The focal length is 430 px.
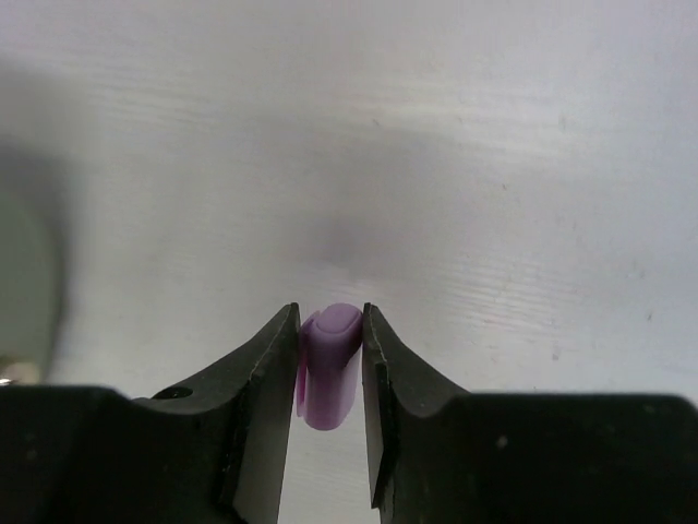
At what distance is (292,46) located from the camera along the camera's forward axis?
0.662 ft

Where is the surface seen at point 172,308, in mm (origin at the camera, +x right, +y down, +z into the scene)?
(-101, 23, 244)

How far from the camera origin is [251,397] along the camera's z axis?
7.5 centimetres

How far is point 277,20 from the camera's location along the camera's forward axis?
0.656 ft

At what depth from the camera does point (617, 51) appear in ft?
0.61

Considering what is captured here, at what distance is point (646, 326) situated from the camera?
214mm

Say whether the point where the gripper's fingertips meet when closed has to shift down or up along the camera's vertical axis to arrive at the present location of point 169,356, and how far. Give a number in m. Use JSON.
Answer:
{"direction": "down", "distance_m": 0.036}

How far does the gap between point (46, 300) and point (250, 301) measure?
12.7 centimetres

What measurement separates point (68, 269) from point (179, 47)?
0.14 metres

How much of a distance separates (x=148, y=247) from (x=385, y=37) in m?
0.17

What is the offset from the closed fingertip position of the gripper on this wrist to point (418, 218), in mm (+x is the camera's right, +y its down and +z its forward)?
(41, -41, 65)

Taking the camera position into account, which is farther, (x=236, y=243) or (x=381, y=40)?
(x=236, y=243)

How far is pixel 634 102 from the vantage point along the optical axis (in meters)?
0.19

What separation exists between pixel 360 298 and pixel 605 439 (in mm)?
197

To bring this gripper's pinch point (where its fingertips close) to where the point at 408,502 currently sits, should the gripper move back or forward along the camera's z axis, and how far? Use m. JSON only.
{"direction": "back", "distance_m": 0.088}

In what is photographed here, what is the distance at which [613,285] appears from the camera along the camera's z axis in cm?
21.1

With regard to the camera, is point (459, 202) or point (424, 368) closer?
point (424, 368)

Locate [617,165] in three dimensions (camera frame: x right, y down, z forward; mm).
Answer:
(125, -48, 197)

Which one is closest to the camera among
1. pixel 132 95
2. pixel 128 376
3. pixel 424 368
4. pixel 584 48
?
pixel 424 368

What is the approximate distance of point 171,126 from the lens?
21.9 centimetres

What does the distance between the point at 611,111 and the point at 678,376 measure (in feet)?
0.46

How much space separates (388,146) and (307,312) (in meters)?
0.10

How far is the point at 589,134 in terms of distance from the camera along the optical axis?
0.641 ft

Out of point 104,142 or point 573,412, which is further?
point 104,142

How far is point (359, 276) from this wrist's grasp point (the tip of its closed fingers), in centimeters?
7.8

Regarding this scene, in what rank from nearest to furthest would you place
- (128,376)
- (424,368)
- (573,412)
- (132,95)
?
1. (573,412)
2. (424,368)
3. (132,95)
4. (128,376)

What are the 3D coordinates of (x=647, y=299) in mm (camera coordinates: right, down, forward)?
(148, 15, 210)
